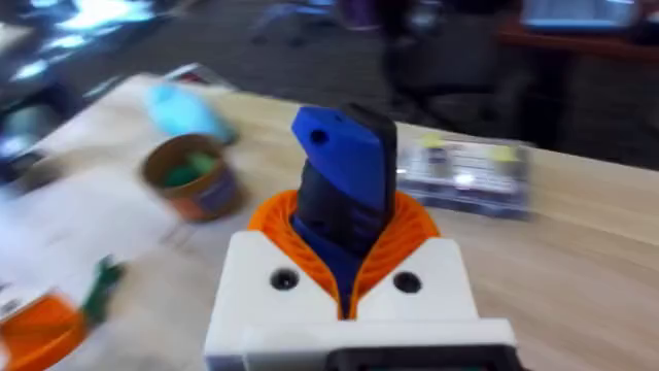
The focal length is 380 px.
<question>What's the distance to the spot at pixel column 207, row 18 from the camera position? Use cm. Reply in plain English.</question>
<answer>About 396.2 cm.</answer>
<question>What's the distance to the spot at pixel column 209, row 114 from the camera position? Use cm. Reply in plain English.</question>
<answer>About 75.7 cm.</answer>
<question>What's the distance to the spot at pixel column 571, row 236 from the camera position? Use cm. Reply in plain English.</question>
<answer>About 52.3 cm.</answer>
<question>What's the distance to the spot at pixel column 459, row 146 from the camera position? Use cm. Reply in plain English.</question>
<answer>About 59.5 cm.</answer>
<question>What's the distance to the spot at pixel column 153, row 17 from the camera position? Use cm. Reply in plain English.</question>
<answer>About 400.1 cm.</answer>
